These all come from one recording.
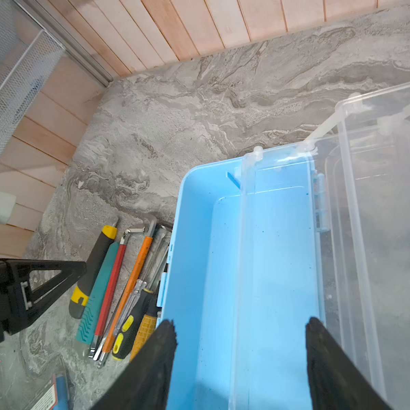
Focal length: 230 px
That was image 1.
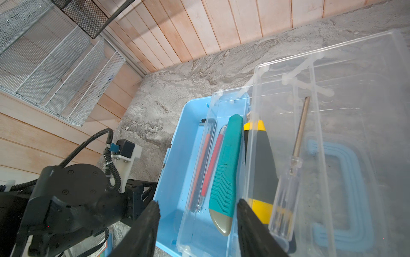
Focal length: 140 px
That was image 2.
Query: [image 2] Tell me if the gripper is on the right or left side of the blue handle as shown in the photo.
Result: left
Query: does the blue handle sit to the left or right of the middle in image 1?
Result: left
